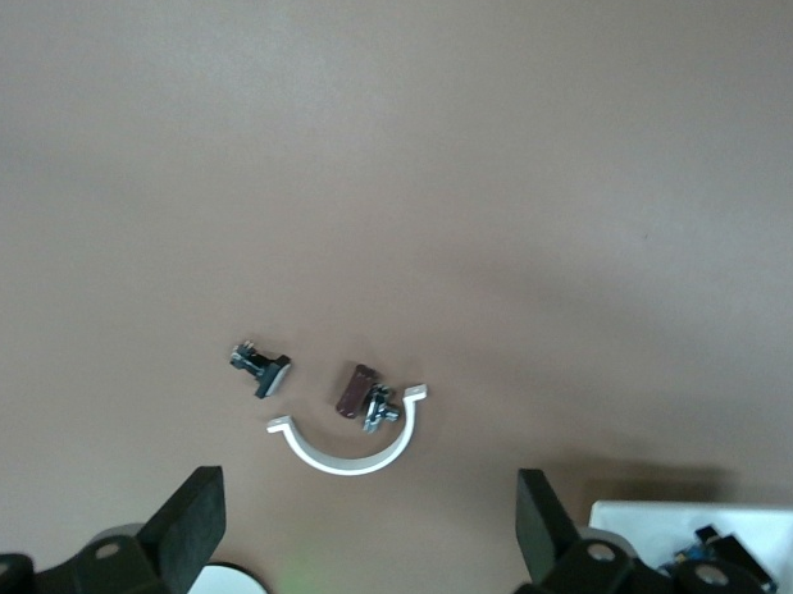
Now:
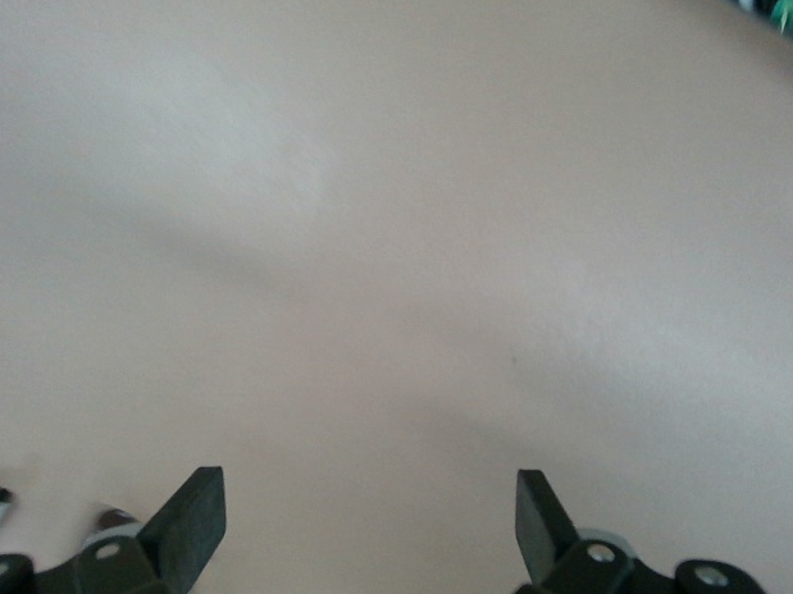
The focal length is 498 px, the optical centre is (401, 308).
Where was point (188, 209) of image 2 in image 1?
[410, 144]
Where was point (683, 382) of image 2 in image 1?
[770, 244]
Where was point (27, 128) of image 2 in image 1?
[292, 95]
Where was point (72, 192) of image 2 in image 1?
[325, 139]
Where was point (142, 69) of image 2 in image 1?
[374, 42]
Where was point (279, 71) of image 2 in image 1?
[475, 34]
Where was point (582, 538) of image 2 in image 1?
on the gripper
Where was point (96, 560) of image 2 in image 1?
on the gripper
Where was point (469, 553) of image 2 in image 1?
[611, 379]
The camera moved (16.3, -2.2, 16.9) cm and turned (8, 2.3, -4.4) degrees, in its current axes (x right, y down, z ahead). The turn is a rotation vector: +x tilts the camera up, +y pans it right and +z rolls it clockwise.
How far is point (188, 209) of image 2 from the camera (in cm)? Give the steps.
Same point in image 1: (410, 144)
Lens distortion: small
With the camera's turn undone = (410, 144) rotated by (-8, -2.3, 4.4) degrees = (400, 219)
Disparity in x = 400 − 188 = 212 px
Pixels from centre = 400 − 401 = -1 px
Depth = (focal length × move right − pixels from centre × move ahead) ÷ disparity = (498 × 16.3 − (-1) × 16.9) ÷ 212 = (8117.4 − (-16.9)) ÷ 212 = 8134.3 ÷ 212 = 38.4 cm
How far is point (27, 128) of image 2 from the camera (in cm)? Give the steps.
Same point in image 1: (292, 95)
Lens distortion: small
With the camera's turn undone = (292, 95) rotated by (-8, -2.3, 4.4) degrees = (290, 164)
Disparity in x = 290 − 27 = 263 px
Pixels from centre = 290 − 401 = -111 px
Depth = (focal length × move right − pixels from centre × move ahead) ÷ disparity = (498 × 16.3 − (-111) × 16.9) ÷ 263 = (8117.4 − (-1875.9)) ÷ 263 = 9993.3 ÷ 263 = 38.0 cm
